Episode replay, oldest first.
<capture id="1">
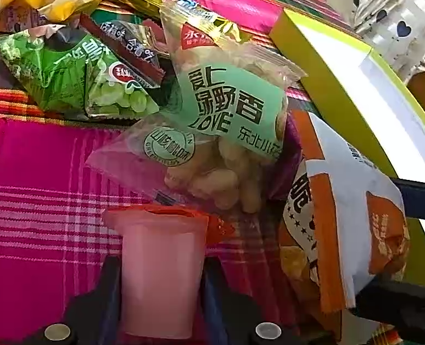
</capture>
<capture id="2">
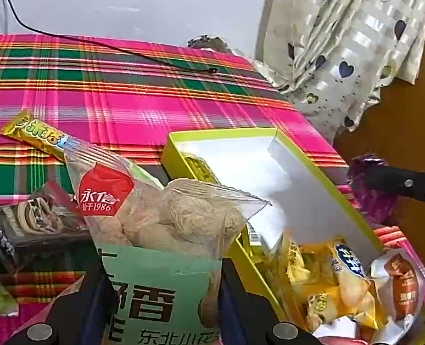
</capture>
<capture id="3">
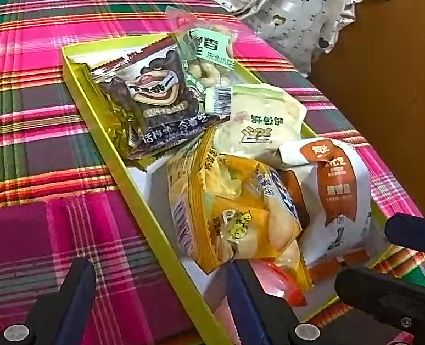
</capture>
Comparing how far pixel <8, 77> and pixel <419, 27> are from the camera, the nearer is pixel <8, 77>.
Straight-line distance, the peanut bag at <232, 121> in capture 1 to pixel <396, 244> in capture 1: 7.8 centimetres.
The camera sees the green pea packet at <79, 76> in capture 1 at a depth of 14.6 centimetres.
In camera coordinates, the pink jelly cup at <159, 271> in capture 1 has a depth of 10.1 centimetres.
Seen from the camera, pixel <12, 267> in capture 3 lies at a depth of 16.3 centimetres.
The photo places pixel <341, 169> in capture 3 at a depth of 19.0 centimetres.
